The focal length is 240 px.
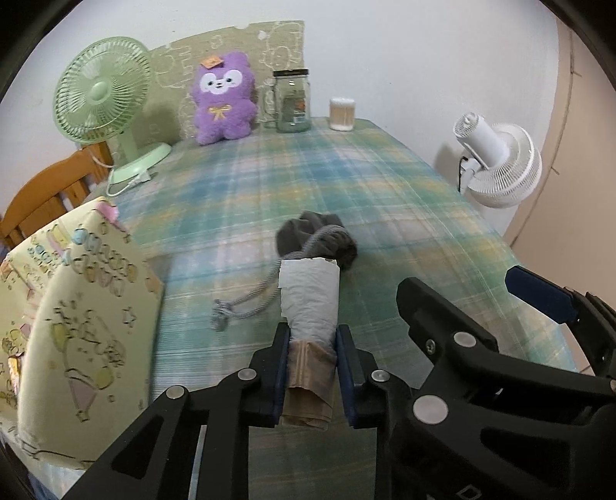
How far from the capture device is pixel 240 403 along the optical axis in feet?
0.206

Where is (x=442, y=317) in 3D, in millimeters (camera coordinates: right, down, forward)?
(47, 17, 73)

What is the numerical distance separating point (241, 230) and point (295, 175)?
0.121 metres

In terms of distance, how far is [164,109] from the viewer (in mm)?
407

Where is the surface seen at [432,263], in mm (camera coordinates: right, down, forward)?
(108, -5, 191)

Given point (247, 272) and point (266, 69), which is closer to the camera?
point (247, 272)

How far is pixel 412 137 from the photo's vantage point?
22.90 inches

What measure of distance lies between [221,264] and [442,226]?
0.738 feet

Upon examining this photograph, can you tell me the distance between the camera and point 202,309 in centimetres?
16.5

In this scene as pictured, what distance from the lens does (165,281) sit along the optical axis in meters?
0.183

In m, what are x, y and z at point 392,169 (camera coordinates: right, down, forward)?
(0.120, -0.145, 0.311)

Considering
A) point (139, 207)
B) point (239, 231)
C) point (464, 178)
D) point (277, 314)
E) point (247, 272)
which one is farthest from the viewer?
point (464, 178)

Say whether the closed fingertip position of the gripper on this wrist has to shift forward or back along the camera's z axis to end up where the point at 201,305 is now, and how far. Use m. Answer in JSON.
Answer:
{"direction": "forward", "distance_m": 0.036}

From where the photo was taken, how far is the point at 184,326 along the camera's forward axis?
0.509 ft

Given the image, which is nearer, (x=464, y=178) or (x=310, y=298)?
(x=310, y=298)

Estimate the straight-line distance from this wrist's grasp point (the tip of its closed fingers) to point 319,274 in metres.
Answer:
0.032

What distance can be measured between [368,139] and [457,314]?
16.97 inches

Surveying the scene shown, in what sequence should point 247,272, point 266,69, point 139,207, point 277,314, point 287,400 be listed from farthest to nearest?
point 266,69 > point 139,207 > point 247,272 > point 277,314 > point 287,400

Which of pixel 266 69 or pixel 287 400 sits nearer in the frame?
pixel 287 400

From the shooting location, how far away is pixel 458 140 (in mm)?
467

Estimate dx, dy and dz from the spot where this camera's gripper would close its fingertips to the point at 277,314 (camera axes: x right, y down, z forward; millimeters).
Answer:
(-23, -3, 32)

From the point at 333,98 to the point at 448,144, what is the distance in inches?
17.99

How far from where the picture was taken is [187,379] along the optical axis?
0.422ft

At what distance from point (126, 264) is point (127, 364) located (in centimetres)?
6.4

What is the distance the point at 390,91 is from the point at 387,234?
0.529m

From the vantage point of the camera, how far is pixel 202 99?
360 mm

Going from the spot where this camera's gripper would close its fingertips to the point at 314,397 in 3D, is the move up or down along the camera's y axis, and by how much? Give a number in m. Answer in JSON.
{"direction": "down", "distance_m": 0.019}
